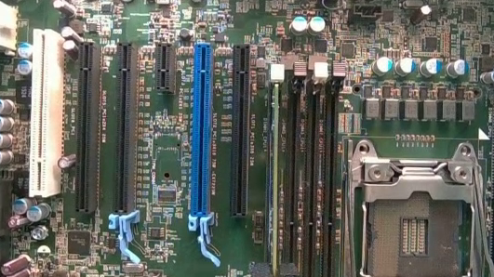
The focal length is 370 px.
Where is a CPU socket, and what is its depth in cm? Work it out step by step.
Position in the image: (421, 209)
Edge pixels: (344, 233), (481, 237)
Apparent span = √((481 - 344)² + (237 - 233)²) = 137 px
Actual span ≈ 7.5 cm
Depth = focal length · actual span / apparent span = 370 · 7.5 / 137 = 20.3 cm
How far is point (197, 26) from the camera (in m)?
0.201
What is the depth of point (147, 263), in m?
0.199
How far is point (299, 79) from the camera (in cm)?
18.5
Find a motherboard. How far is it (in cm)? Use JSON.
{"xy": [213, 125], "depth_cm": 20.0}
